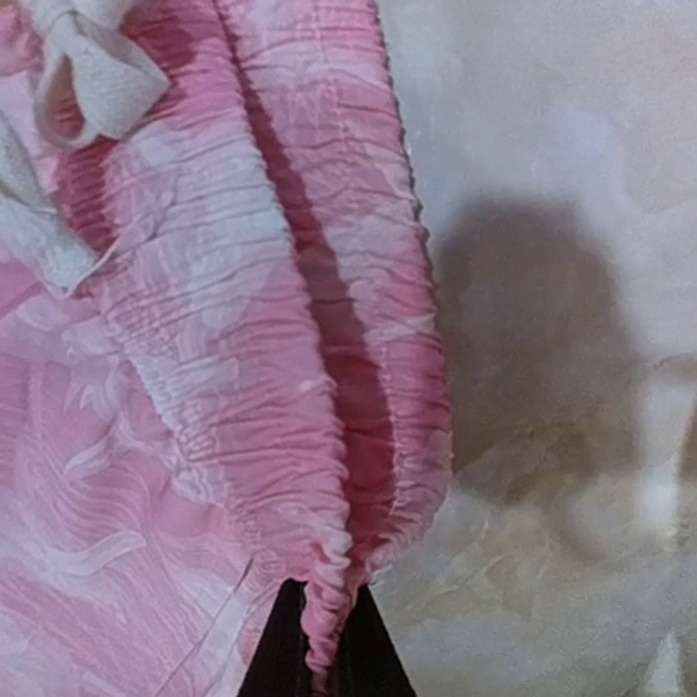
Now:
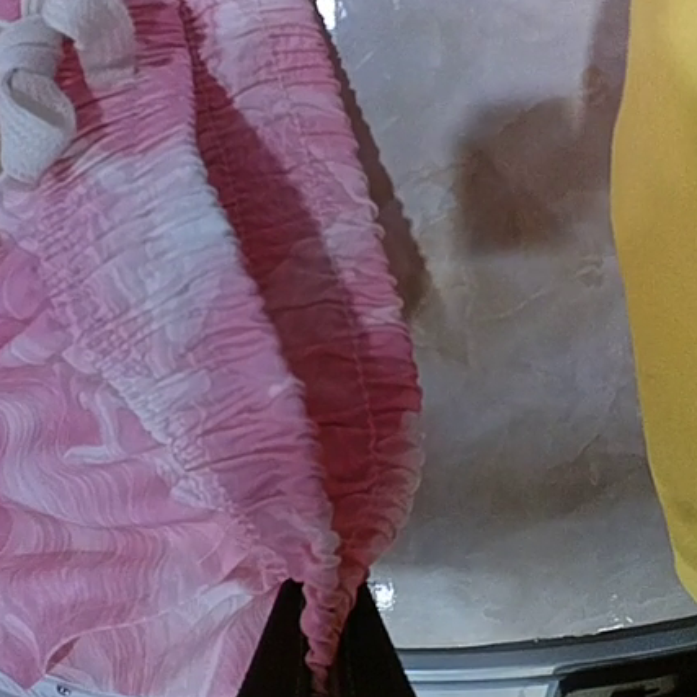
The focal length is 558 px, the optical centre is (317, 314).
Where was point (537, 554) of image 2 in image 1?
out of view
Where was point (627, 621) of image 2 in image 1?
out of view
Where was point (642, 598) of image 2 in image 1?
out of view
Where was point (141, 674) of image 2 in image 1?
out of view
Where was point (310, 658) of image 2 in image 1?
on the gripper
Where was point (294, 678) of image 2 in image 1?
on the gripper
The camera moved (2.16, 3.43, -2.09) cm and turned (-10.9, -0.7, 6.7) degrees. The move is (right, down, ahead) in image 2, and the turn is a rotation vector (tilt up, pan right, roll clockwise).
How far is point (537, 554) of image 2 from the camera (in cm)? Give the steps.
Match in image 1: out of view, so can't triangulate
Depth ≈ 18.0 cm
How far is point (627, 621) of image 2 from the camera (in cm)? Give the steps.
Match in image 1: out of view, so can't triangulate
Depth ≈ 18.9 cm
